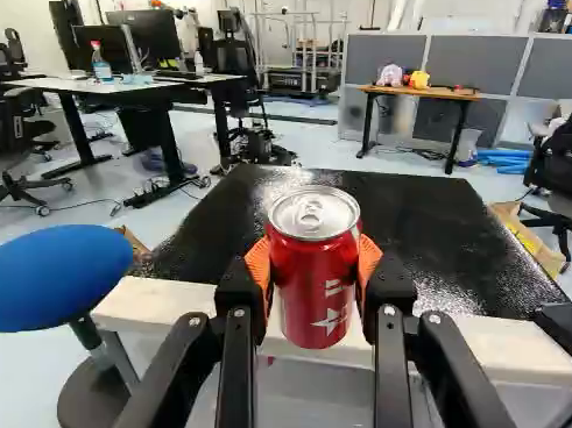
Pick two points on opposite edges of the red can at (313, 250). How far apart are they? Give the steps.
Real span ≈ 11.8 cm
Opposite edges: (313, 186), (313, 348)
Span in pixels = 348 - 186 = 162 px
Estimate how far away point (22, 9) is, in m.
4.173
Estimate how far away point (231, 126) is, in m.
4.157
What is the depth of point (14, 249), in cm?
60.1
